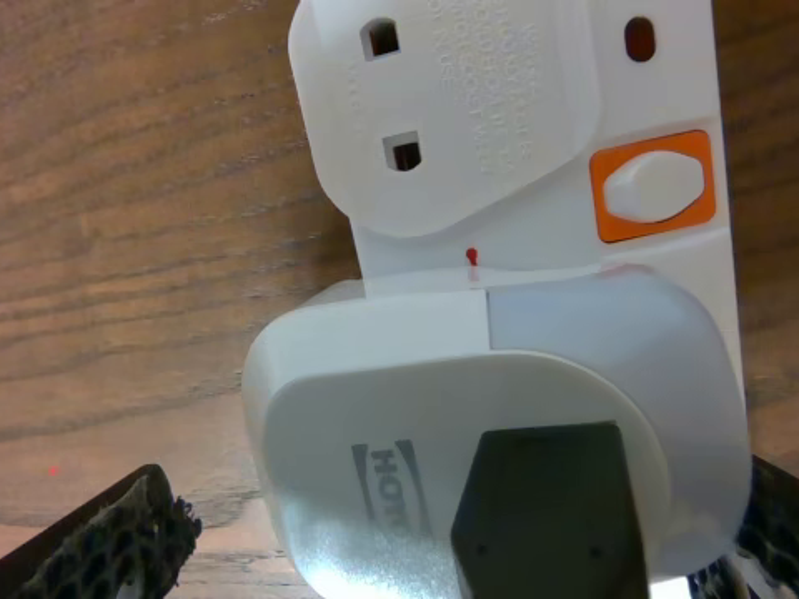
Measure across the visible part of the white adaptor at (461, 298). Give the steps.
Actual span ≈ 7.2 cm
Opposite edges: (315, 298), (734, 298)
Apparent span = 734 - 315 = 419 px
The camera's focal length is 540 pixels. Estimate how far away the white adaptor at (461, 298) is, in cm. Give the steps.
Distance = focal length × actual span / apparent span = 540 × 7.2 / 419 = 9.3 cm
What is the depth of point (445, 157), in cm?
9.0
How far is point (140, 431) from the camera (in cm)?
15.2
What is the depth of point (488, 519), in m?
0.050
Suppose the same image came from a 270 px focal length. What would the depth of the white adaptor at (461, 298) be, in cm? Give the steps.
Distance = focal length × actual span / apparent span = 270 × 7.2 / 419 = 4.6 cm
